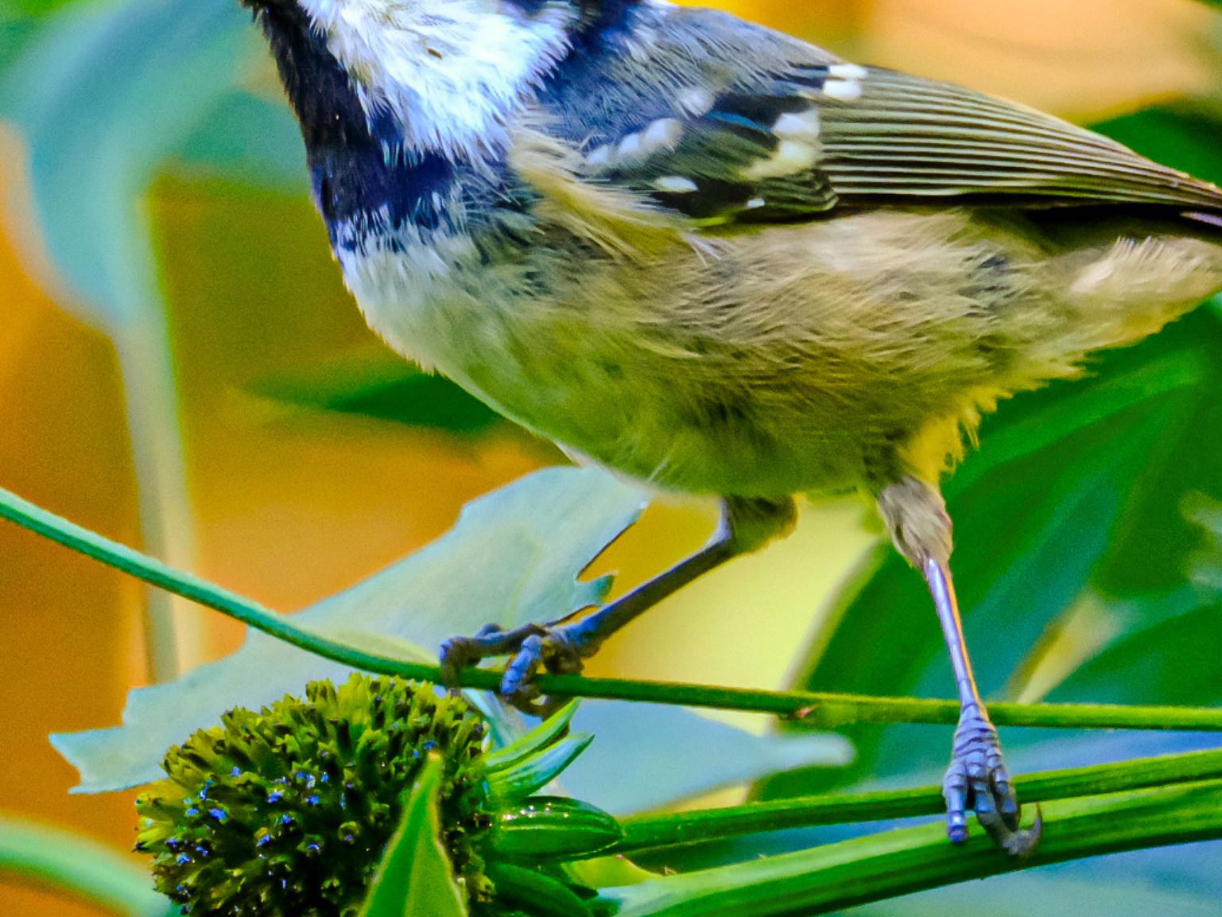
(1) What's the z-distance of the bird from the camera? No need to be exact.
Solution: Around 7 inches
